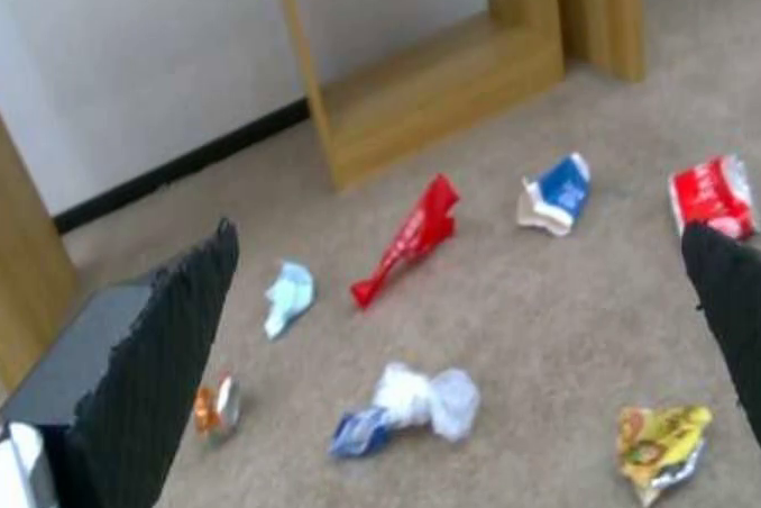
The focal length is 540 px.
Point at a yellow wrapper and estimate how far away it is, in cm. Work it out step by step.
Position in the image: (665, 445)
Edges: (617, 457), (699, 457)
Apparent size = 699 - 617 = 82 px
Physical size ~ 7.7 cm
Depth = focal length * physical size / apparent size = 540 * 7.7 / 82 = 50.7 cm
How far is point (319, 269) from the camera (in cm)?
99.3
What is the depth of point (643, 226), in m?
0.812
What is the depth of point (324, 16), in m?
1.548
